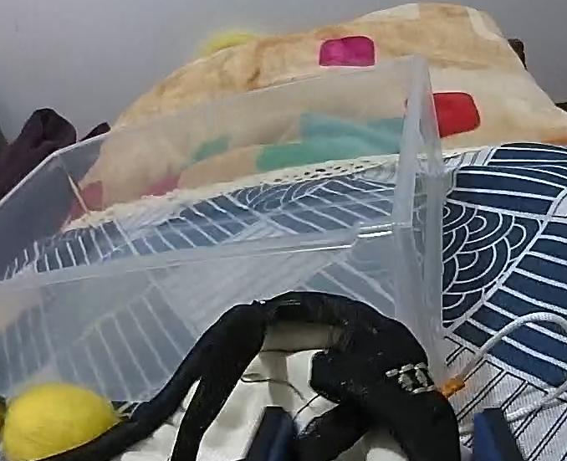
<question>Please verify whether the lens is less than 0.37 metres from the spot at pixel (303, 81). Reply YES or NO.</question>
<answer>YES</answer>
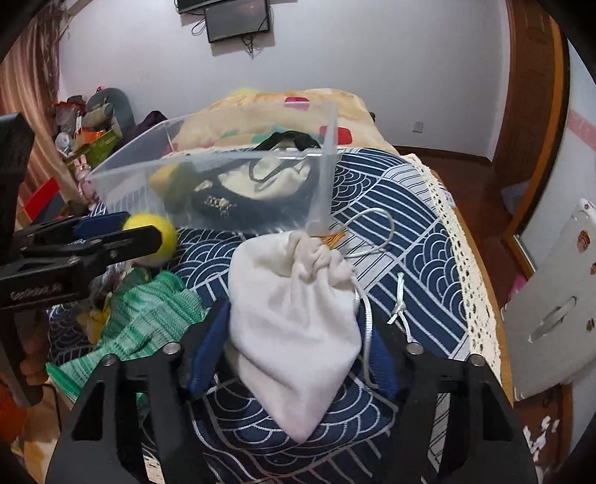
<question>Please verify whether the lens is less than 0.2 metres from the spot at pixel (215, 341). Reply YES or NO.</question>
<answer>YES</answer>
